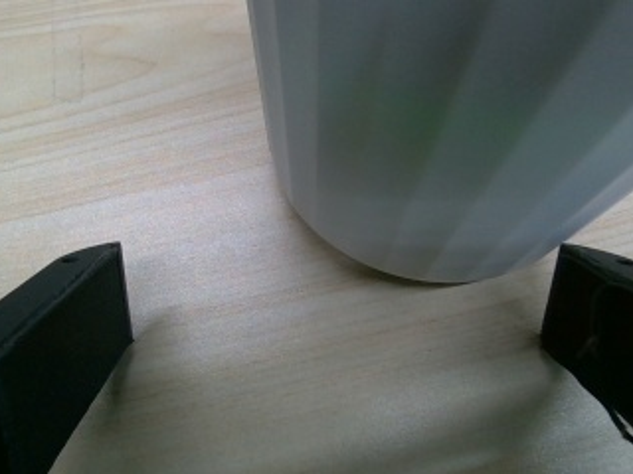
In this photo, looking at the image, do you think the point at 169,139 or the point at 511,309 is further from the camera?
the point at 169,139

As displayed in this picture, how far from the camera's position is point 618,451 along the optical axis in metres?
0.092

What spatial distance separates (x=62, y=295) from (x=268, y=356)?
0.155 ft

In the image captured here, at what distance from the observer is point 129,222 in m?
0.114

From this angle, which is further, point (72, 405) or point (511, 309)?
point (511, 309)

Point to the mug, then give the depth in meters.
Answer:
(471,127), 0.055 meters

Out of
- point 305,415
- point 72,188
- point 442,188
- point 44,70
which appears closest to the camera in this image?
point 442,188

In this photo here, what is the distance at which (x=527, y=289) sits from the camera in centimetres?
10.7

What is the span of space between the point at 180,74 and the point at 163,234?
0.059m

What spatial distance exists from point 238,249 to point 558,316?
73mm

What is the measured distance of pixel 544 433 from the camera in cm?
9.3

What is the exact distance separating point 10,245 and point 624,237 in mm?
160

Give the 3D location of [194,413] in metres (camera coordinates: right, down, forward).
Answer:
(-0.027, 0.039, 0.093)

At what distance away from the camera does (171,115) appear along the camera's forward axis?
0.427 feet

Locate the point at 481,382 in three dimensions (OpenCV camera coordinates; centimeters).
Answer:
(3.7, 3.3, 9.7)

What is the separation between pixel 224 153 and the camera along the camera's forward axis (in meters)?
0.124

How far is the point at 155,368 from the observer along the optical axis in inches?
3.81

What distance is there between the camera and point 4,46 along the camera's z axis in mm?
143
